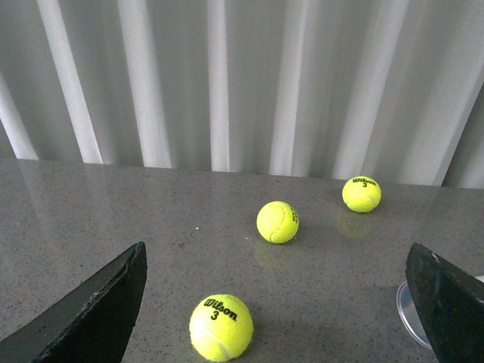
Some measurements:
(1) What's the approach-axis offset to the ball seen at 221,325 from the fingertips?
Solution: 0.128 m
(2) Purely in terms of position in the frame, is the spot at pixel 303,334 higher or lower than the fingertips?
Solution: lower
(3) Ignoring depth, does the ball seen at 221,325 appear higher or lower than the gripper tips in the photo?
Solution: lower
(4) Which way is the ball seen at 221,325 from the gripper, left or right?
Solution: left
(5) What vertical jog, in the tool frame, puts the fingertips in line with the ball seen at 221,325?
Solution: down: 0.207 m
